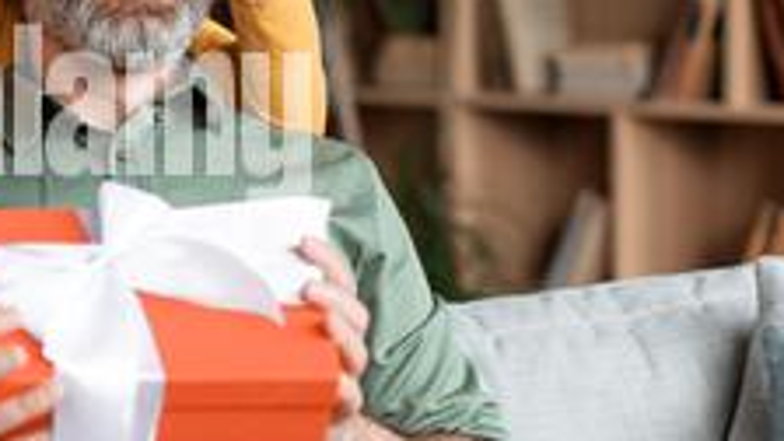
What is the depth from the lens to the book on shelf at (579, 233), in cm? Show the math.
Opposite edges: (591, 189), (553, 289)
Physical size across the line of sight ≈ 21.9 cm
Size in pixels = √((591 − 553)² + (289 − 189)²) = 107 px
Focal length ≈ 2050 px
Distance from the camera = focal length × physical size ÷ size in pixels = 2050 × 21.9 ÷ 107 = 419.6 cm
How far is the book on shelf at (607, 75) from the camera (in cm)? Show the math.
Opposite edges: (548, 71), (652, 71)
Physical size across the line of sight ≈ 20.6 cm
Size in pixels = 652 − 548 = 104 px
Distance from the camera = focal length × physical size ÷ size in pixels = 2050 × 20.6 ÷ 104 = 406.1 cm
